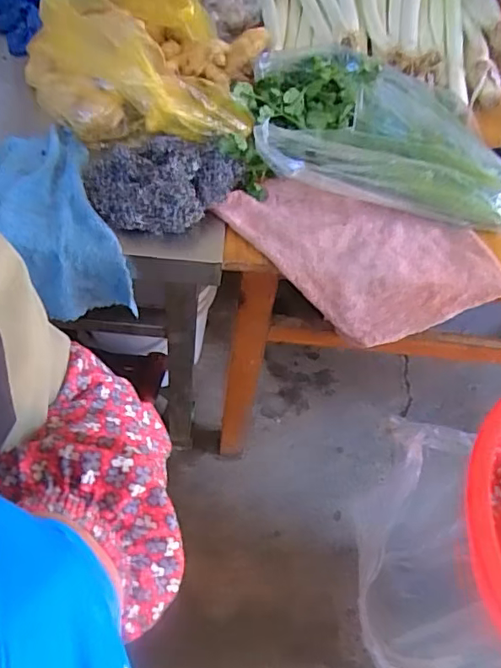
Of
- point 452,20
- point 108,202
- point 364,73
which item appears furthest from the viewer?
point 452,20

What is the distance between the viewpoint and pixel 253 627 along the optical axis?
84.6cm

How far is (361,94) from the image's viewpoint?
0.683 metres

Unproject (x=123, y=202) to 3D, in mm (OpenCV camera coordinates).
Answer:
(-141, -137, 598)

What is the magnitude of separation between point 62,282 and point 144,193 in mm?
139

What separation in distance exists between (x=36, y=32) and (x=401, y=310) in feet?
2.042

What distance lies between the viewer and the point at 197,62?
0.713 metres

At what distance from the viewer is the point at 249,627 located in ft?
2.770

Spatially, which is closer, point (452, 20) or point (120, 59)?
point (120, 59)

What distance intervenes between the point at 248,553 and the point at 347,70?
28.51 inches

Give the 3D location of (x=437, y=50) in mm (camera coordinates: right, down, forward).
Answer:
(231, -358, 786)

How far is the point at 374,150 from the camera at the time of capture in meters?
0.656

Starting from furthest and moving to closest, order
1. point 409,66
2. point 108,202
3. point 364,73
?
1. point 409,66
2. point 364,73
3. point 108,202

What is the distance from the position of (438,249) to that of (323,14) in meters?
0.502

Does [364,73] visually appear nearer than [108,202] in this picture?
No

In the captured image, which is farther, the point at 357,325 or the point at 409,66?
the point at 409,66

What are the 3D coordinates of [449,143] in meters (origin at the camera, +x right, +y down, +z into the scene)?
(0.207, -0.199, 0.649)

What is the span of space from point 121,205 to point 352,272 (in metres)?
0.258

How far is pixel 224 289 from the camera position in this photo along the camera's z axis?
1.221 meters

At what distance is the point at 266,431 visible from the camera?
1.061 m

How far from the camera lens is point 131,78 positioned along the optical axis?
628 millimetres

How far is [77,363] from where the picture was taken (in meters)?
0.312

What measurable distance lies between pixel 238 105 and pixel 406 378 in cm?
71.9
